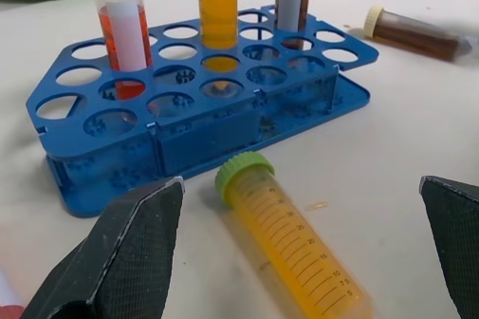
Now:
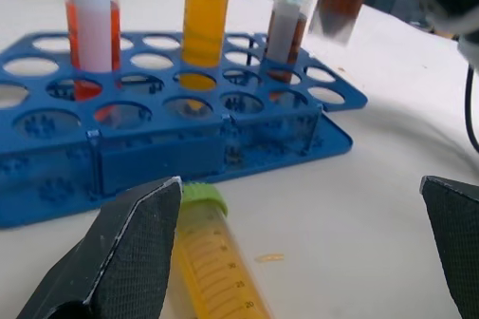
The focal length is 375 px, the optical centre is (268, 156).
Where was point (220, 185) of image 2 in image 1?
[263, 151]
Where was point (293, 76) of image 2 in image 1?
[305, 42]
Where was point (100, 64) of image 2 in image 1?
[137, 63]
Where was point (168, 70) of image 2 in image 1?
[194, 57]
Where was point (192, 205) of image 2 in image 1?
[245, 171]
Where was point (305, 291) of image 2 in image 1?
[352, 228]
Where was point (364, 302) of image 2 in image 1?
[404, 229]
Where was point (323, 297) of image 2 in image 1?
[368, 230]
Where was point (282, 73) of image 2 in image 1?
[295, 41]
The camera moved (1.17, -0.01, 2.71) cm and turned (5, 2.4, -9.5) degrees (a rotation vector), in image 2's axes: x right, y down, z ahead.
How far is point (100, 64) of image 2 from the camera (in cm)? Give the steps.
Match in image 1: (137, 63)
Lens distortion: small
With the camera's turn undone = (137, 63) rotated by (-5, -2.4, 9.5) degrees = (136, 74)
Parallax in x = 136 - 100 = 36 px
Pixels from centre = 136 - 268 = -132 px
Depth = (focal length · move right - pixels from centre · move ahead) / parallax = (375 · 1.17 - (-132) · 2.71) / 36 = (438.75 - (-357.72)) / 36 = 796.47 / 36 = 22.1 cm
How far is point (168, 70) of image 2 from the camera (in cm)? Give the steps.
Match in image 1: (194, 57)
Lens distortion: small
With the camera's turn undone = (194, 57) rotated by (-5, -2.4, 9.5) degrees = (194, 79)
Parallax in x = 194 - 168 = 26 px
Pixels from centre = 194 - 268 = -74 px
Depth = (focal length · move right - pixels from centre · move ahead) / parallax = (375 · 1.17 - (-74) · 2.71) / 26 = (438.75 - (-200.54)) / 26 = 639.29 / 26 = 24.6 cm
